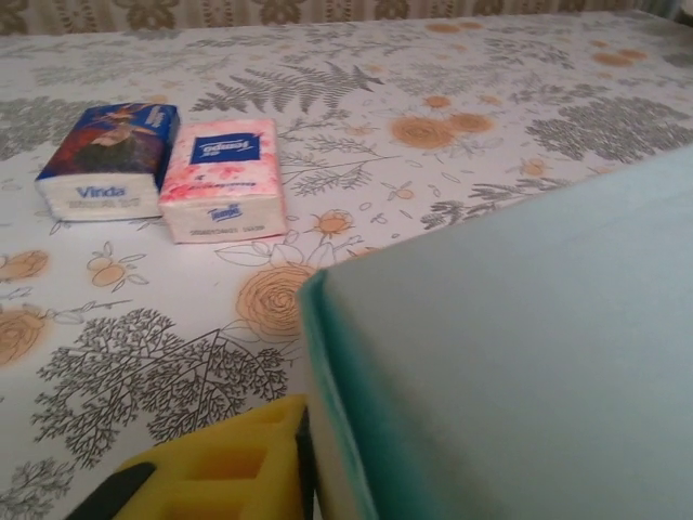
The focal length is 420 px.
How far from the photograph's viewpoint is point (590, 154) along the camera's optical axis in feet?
0.919

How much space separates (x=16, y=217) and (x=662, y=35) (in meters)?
0.665

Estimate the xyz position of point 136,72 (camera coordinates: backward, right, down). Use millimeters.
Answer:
(-345, -176, -156)

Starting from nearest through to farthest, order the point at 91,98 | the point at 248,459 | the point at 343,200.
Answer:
the point at 248,459, the point at 343,200, the point at 91,98

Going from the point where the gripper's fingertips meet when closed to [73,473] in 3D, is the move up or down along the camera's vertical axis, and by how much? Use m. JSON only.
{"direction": "down", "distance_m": 0.029}

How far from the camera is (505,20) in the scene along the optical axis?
52.5 centimetres

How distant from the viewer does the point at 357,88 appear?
0.341 meters

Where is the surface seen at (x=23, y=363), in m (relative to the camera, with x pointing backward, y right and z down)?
(-0.148, -0.116, 0.037)

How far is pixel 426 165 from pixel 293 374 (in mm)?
162

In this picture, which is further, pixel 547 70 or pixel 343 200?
pixel 547 70

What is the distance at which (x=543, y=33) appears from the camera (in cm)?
48.8

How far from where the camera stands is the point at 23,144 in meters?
0.255

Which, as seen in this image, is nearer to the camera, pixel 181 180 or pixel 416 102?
pixel 181 180

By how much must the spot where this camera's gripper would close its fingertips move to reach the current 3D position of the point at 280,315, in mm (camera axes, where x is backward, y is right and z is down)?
(-76, -30, -12)

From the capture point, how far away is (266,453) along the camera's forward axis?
0.066 meters

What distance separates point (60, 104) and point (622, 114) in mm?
423

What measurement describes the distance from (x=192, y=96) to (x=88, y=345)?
224 mm

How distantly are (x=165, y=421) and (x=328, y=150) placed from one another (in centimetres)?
18.5

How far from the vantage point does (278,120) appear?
29.3 cm

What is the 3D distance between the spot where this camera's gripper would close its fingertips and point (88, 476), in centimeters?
8.9

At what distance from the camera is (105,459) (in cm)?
12.7

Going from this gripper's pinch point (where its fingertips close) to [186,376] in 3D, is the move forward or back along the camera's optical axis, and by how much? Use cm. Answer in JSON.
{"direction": "forward", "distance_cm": 5.4}

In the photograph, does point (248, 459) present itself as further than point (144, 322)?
No

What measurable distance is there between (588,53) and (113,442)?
0.527 metres

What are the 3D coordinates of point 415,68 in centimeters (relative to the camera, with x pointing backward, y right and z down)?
(-38.1, 5.9, -17.4)

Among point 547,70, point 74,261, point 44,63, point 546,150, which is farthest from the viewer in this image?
point 547,70

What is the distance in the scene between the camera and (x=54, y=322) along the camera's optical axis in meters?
0.162
